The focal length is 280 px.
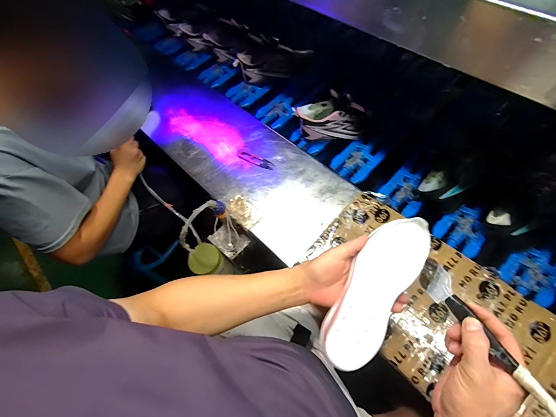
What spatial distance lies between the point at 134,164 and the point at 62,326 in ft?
1.90

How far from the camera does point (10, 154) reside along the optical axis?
0.50m

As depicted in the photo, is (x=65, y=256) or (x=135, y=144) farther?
(x=135, y=144)

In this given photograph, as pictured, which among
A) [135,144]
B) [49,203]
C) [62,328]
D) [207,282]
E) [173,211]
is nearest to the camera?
[62,328]

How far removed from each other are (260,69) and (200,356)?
783 mm

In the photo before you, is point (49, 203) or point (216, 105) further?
point (216, 105)

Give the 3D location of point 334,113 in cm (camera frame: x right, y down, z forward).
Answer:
(13.6, -22.8, 66.0)

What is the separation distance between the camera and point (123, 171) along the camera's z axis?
0.71m

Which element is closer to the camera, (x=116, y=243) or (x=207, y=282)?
(x=207, y=282)

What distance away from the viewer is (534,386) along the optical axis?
0.855 feet

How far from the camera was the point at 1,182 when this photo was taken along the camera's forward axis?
1.561 ft

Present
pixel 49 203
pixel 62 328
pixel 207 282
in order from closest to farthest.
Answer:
1. pixel 62 328
2. pixel 207 282
3. pixel 49 203

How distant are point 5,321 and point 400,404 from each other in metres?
0.78

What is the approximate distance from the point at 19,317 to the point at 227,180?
0.50 metres

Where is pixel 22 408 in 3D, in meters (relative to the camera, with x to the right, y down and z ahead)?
(-0.150, 0.118, 0.164)

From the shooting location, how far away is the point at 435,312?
1.580 feet

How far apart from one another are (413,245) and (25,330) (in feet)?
1.45

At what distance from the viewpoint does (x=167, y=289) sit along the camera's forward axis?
0.41 m

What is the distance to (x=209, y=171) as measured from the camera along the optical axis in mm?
695

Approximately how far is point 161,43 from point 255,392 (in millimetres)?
1192

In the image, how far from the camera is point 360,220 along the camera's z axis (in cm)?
57.5

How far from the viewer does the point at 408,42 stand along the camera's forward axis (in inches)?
14.00

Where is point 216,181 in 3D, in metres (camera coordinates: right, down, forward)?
(-0.151, -0.067, 0.681)
